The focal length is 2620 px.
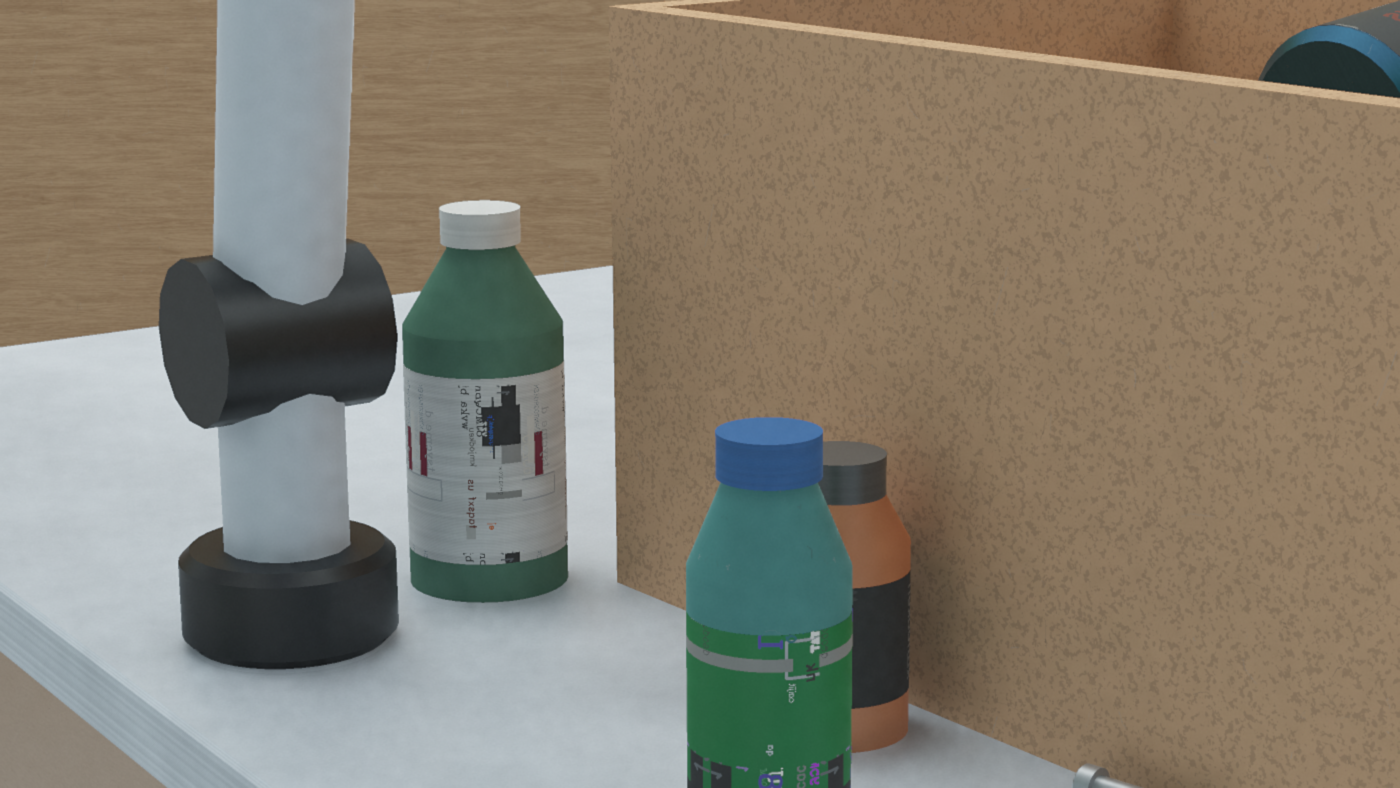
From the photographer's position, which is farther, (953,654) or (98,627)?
(98,627)

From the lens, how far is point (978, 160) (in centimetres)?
81.1

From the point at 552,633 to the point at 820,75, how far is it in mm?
230

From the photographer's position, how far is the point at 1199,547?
30.01 inches

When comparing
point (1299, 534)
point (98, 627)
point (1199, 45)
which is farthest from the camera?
point (1199, 45)

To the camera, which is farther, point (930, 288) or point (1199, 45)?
point (1199, 45)

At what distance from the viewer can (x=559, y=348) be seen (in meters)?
0.982

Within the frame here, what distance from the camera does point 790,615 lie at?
71.6 cm

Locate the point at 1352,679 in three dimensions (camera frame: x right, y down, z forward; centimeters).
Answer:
(18.0, 7.9, 72.4)

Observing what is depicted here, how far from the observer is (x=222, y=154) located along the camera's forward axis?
88.3cm

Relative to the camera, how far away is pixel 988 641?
0.842 m

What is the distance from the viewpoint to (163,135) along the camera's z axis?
13.022 ft

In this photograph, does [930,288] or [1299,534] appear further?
[930,288]

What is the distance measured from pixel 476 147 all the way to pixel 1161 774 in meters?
3.249

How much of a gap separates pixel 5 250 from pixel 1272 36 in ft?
10.552

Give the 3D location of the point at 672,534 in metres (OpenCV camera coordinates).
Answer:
(-0.010, 0.052, 0.972)

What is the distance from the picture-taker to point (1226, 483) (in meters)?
0.750

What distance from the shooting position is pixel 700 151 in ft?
3.027

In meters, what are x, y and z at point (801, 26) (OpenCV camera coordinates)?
(0.034, -0.124, 0.882)

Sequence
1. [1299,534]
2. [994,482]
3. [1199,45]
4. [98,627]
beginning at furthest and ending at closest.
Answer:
1. [1199,45]
2. [98,627]
3. [994,482]
4. [1299,534]

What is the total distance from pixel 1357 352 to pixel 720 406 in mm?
287

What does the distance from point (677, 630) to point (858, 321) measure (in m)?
0.151

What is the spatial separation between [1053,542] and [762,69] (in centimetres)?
19.5
